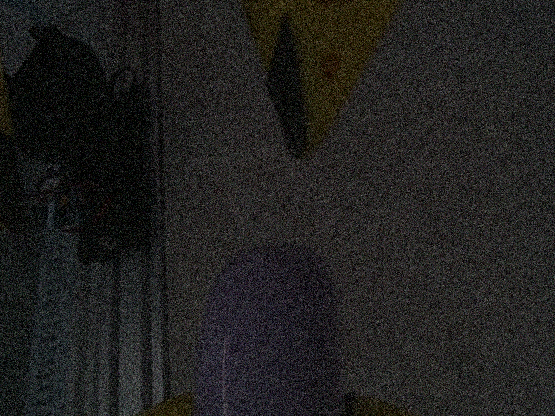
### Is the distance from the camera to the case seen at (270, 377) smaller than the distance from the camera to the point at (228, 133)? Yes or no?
yes

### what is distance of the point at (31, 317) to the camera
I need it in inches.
Somewhere near 18.2 inches.

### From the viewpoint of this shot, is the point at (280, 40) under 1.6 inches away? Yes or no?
no

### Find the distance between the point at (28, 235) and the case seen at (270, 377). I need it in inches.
The distance is about 20.3 inches.

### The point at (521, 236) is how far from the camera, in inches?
Somewhere near 13.6 inches.

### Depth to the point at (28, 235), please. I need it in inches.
Its depth is about 20.4 inches.

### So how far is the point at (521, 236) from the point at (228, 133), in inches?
Approximately 10.4 inches.

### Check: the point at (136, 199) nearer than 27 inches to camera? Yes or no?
yes

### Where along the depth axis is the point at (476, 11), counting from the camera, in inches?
About 17.9 inches from the camera.

